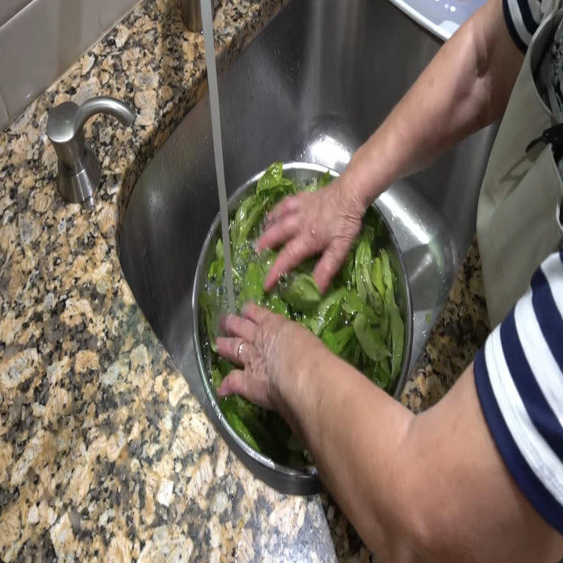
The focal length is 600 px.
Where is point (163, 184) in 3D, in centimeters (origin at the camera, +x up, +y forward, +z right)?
(13, 84, -16)

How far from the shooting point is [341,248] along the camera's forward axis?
85 cm

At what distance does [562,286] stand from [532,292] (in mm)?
20

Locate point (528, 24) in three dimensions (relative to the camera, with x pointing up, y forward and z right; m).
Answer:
(0.26, 0.62, 0.25)

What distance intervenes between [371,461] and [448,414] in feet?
0.26

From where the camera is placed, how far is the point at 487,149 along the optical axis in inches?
38.2

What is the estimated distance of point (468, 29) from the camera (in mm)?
702

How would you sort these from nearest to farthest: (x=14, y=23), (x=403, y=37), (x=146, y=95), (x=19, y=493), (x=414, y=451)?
(x=414, y=451) → (x=19, y=493) → (x=14, y=23) → (x=146, y=95) → (x=403, y=37)

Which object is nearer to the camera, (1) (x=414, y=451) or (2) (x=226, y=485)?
(1) (x=414, y=451)

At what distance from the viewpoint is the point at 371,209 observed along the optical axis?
90cm

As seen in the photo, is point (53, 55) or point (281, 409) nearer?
point (281, 409)

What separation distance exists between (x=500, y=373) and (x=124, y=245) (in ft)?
1.67

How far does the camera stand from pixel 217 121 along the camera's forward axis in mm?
697

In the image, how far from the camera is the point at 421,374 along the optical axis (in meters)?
0.58

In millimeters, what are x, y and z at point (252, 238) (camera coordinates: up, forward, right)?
(66, 933, -45)

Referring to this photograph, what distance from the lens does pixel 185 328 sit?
980 millimetres

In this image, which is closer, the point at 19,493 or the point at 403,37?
the point at 19,493

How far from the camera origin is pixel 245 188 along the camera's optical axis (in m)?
0.93

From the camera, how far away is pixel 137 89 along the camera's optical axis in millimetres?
781

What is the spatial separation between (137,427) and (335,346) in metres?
0.33

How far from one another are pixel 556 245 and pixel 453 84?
279mm

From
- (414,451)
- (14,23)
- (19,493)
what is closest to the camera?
(414,451)

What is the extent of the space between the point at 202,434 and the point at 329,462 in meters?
0.13
